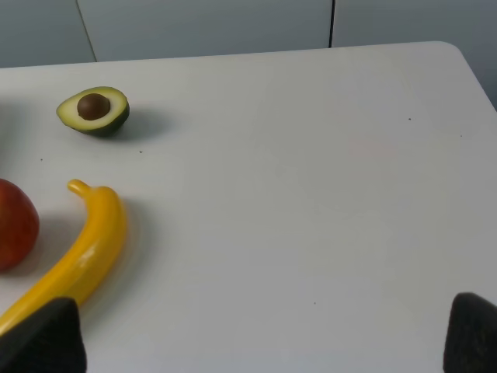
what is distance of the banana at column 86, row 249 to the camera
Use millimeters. 412 millimeters
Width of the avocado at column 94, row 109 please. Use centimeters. 8.1 centimeters
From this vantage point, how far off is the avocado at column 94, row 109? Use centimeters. 52.5 centimeters
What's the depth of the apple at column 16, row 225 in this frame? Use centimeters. 41.3 centimeters
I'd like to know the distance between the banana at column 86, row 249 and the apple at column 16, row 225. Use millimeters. 64 millimeters
